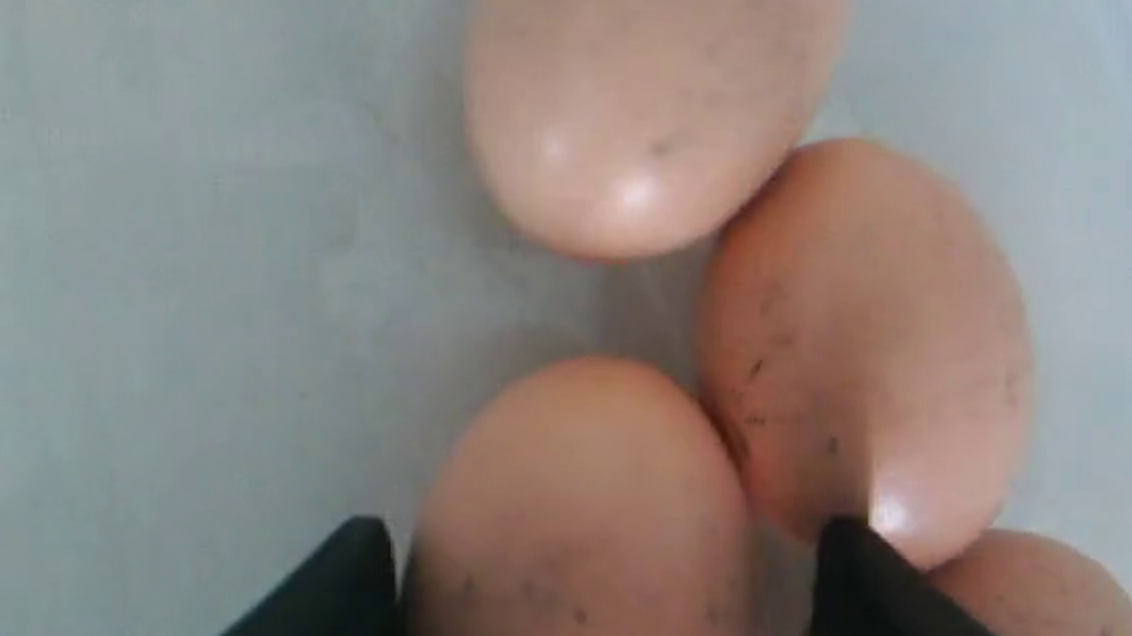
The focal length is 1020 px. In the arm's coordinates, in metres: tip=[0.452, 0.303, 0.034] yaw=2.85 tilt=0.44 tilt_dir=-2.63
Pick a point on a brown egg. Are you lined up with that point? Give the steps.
Brown egg: at (578, 603)
Where the gripper would land: (619, 587)
Offset right in the picture ≈ -0.009 m
Offset up in the picture ≈ 0.003 m
Picture right, in the arm's axes = (cos(yaw), sin(yaw)) = (cos(2.85), sin(2.85)) = (-0.958, 0.287)
Picture up, in the arm's axes = (-sin(yaw), cos(yaw)) = (-0.287, -0.958)
Move = offset right × picture right + offset up × picture up = -0.009 × (-0.958, 0.287) + 0.003 × (-0.287, -0.958) = (0.008, -0.005) m
New position = tip + move = (0.452, 0.303) + (0.008, -0.005) = (0.460, 0.298) m
Length of the move = √(0.008² + (-0.005)²) = 0.009 m
Lined up (within 0.02 m)? 0.009 < 0.02, so yes
